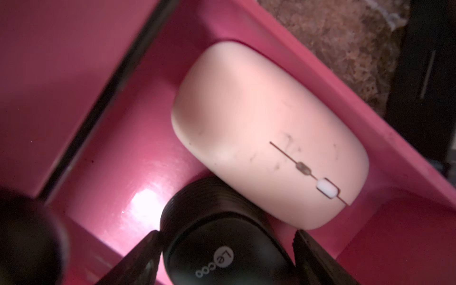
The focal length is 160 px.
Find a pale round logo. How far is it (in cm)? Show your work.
Pixel: (224, 254)
Edges: (223, 245), (223, 267)
Span in pixels = 267 - 245 = 22 px
Physical span ≈ 1.0 cm
Distance = focal length * physical span / span in pixels = 160 * 1.0 / 22 = 7.3 cm
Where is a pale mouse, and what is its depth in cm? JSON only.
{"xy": [252, 124], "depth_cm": 7.6}
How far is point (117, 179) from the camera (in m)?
0.104
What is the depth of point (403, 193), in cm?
10.2
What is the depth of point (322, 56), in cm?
10.4
